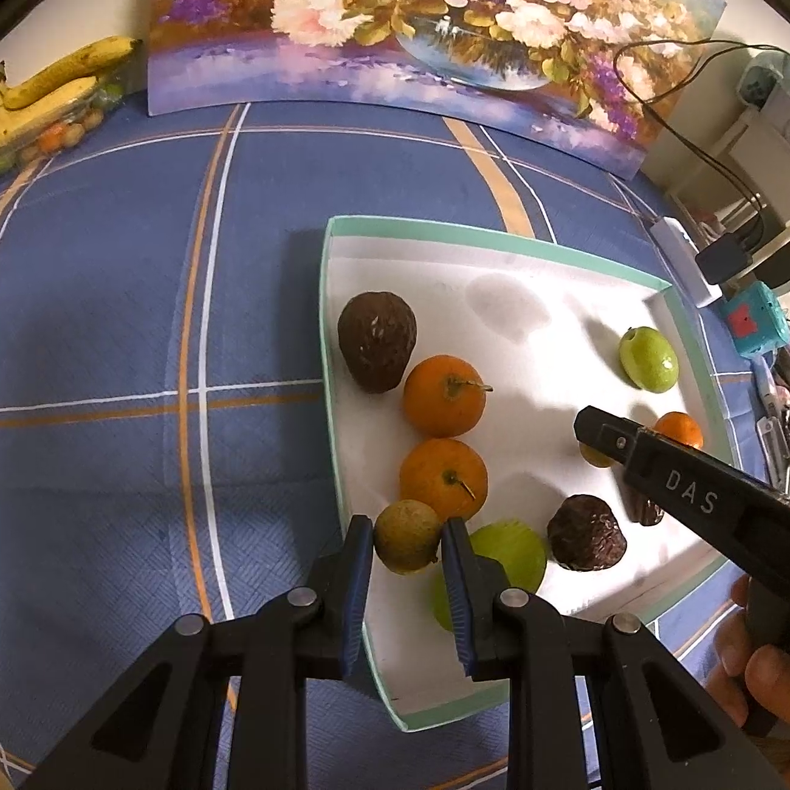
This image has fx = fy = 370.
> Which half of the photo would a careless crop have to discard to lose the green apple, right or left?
right
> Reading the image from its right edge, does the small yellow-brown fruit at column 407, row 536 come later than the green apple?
yes
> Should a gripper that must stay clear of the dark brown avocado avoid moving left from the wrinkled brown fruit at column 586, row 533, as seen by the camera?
yes
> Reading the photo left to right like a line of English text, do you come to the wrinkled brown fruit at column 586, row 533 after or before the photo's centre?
after
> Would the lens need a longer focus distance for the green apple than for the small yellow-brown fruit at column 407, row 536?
yes
